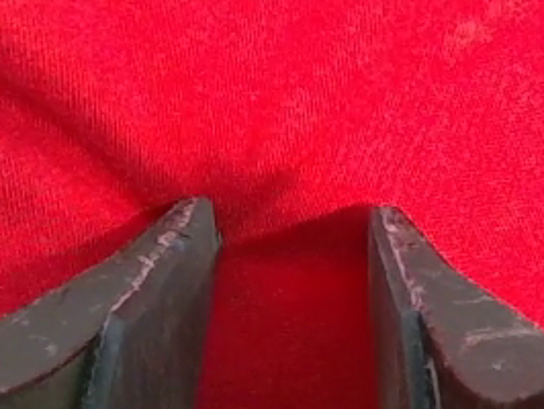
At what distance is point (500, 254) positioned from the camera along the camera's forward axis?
0.515 feet

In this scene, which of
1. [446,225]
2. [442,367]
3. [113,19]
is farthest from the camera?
[446,225]

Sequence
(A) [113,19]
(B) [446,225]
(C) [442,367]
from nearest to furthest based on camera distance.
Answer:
1. (C) [442,367]
2. (A) [113,19]
3. (B) [446,225]

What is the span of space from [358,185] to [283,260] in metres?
0.020

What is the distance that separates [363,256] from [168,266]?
50 mm

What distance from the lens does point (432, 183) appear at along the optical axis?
152 millimetres

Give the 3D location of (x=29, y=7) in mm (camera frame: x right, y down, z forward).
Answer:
(-38, -31, 125)

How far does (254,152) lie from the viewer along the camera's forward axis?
0.473 feet

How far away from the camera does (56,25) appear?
128 millimetres

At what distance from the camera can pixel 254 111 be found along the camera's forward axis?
142mm

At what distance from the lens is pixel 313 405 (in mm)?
152

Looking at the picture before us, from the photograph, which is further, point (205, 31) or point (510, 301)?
point (510, 301)

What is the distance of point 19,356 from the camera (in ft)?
0.266

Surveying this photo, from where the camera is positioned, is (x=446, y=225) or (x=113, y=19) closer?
(x=113, y=19)

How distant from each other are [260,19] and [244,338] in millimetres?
58

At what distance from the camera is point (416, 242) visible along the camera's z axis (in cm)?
12.0

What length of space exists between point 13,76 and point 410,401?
8.2 cm

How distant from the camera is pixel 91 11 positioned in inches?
5.10

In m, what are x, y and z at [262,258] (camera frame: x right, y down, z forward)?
(-0.002, 0.010, 0.152)

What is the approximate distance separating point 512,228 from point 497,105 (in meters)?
0.024

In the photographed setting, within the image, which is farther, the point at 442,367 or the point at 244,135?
the point at 244,135

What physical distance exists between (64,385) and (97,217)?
69 millimetres

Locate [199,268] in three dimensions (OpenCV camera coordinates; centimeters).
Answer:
(-1.2, 1.1, 13.8)
